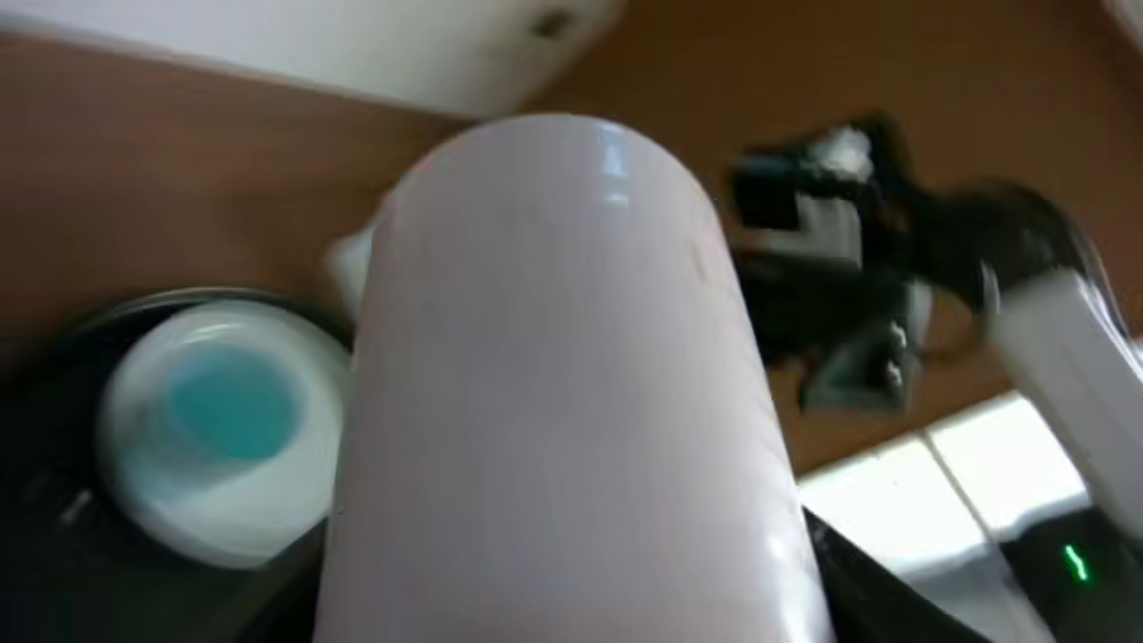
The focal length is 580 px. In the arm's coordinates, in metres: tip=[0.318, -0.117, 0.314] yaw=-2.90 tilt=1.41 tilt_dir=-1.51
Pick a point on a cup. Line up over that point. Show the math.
Cup: at (556, 393)
Where the gripper would land: (566, 527)
Error right in the image ≈ -0.028 m
Error up in the image ≈ -0.004 m
Image right, in the arm's axes = (cos(yaw), sin(yaw)) = (cos(-2.90), sin(-2.90)) = (-0.971, -0.239)
Image up, in the arm's axes = (-sin(yaw), cos(yaw)) = (0.239, -0.971)
Move = error right × image right + error up × image up = -0.028 × (-0.971, -0.239) + (-0.004) × (0.239, -0.971) = (0.026, 0.011) m
Goal = tip + move = (0.318, -0.117) + (0.026, 0.011) = (0.344, -0.106) m
Length of the move = √(0.026² + 0.011²) = 0.028 m
Lined up before the move (within 0.02 m)? 0.028 ≥ 0.02, so no
